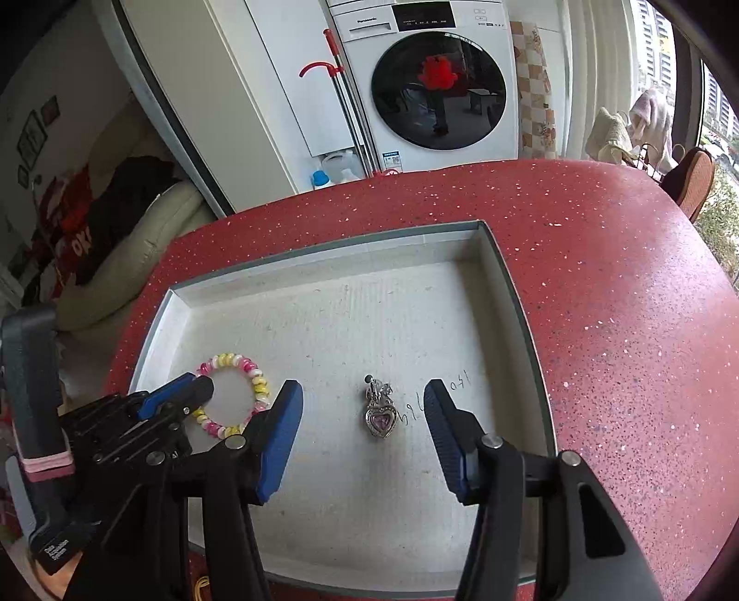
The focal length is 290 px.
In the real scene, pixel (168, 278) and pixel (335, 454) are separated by 0.340 metres, point to point.
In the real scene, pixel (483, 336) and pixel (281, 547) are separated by 0.178 metres, point to point.
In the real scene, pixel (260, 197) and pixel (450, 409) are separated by 0.985 metres, point to point.
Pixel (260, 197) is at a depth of 0.884 metres.
